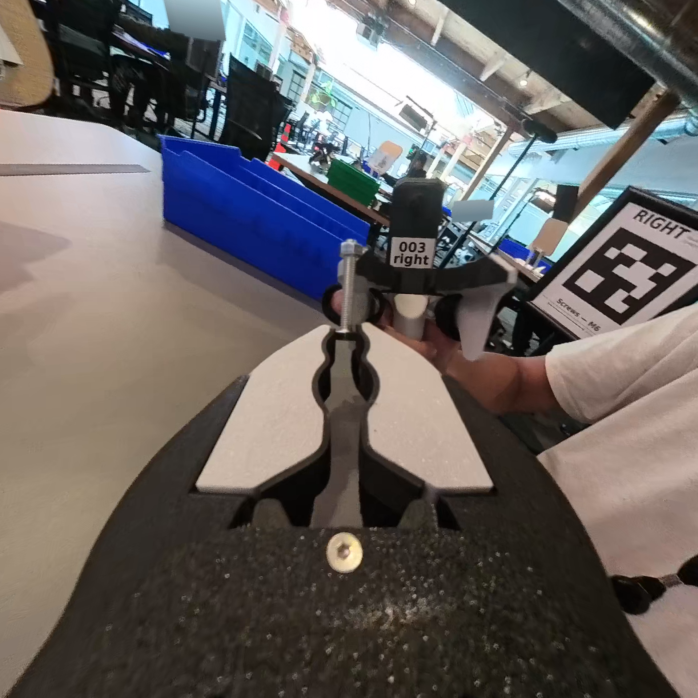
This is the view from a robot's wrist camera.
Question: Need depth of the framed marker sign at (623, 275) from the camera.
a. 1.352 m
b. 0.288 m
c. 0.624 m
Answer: c

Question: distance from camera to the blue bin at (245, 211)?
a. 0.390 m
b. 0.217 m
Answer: a

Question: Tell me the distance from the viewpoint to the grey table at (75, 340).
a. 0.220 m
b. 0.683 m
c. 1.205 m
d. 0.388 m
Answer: a

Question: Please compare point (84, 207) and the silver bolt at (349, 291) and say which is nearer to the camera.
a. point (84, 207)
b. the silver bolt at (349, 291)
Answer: b

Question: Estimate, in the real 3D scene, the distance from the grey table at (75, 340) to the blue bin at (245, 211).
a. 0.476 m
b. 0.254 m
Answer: b

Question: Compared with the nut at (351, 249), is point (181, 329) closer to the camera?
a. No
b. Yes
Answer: a

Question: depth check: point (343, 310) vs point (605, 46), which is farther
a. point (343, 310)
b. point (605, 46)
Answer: b

